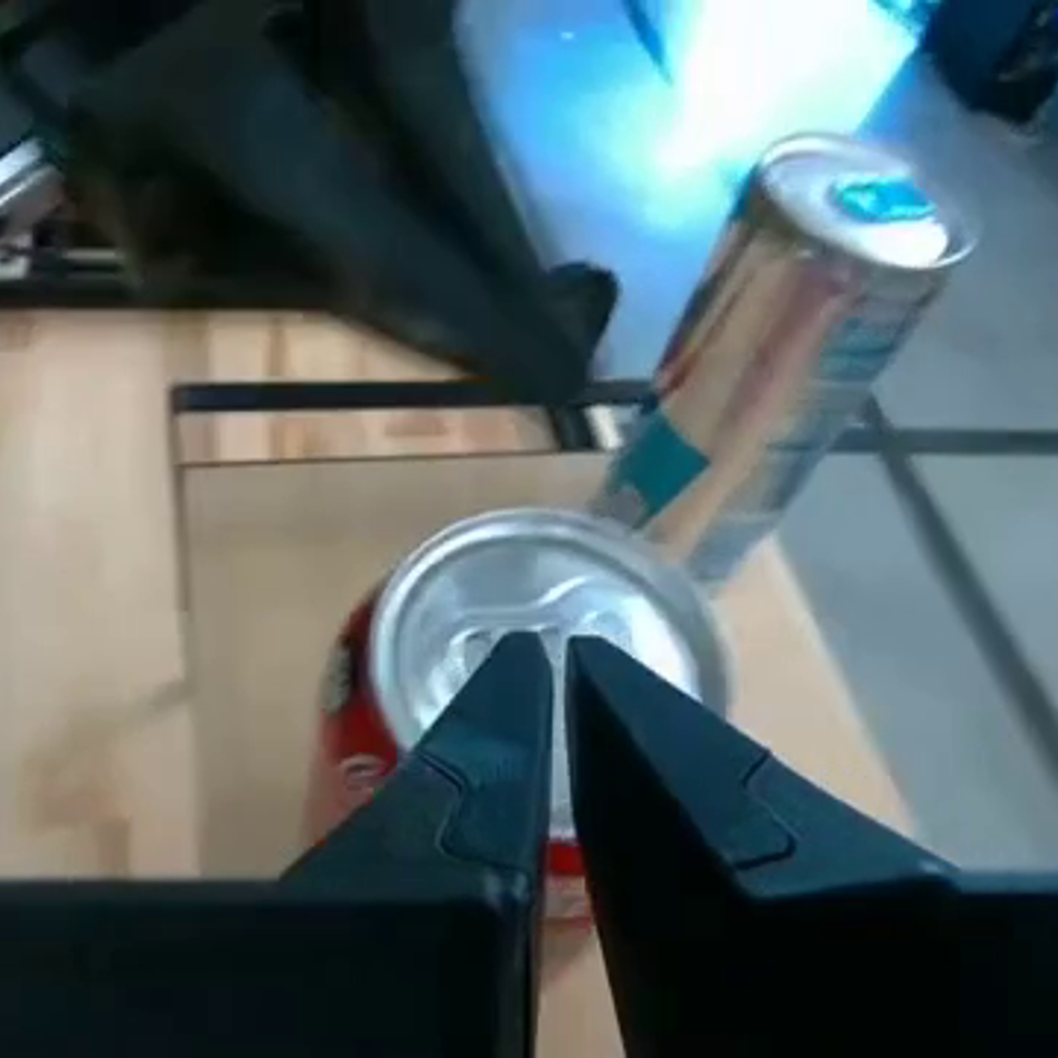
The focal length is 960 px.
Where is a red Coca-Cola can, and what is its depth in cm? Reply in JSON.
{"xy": [553, 574], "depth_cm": 14.4}
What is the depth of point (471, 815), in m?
0.065
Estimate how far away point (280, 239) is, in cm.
15.6
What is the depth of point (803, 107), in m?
2.853
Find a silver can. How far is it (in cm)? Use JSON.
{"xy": [847, 239], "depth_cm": 21.0}
